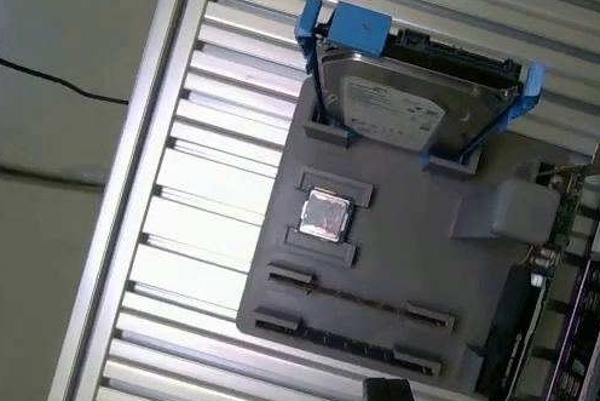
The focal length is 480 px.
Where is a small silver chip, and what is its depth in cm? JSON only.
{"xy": [326, 211], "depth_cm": 35.9}
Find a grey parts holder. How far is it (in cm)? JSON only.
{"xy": [396, 298], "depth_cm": 37.1}
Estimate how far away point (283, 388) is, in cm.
37.9
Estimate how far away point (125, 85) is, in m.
1.16
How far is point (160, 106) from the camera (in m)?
0.38
